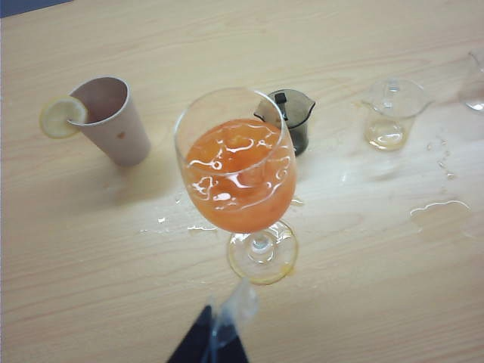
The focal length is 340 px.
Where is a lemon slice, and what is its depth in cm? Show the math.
Position in the image: (66, 109)
Endpoints: (45, 134), (79, 100)
Apparent size = sqrt((79 - 45)^2 + (134 - 100)^2) = 48 px
Actual size: about 4.9 cm
Depth = focal length * actual size / apparent size = 340 * 4.9 / 48 = 34.7 cm
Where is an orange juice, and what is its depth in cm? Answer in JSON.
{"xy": [239, 172], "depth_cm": 19.6}
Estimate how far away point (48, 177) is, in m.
0.457
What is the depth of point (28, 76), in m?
0.574
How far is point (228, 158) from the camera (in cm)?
22.4
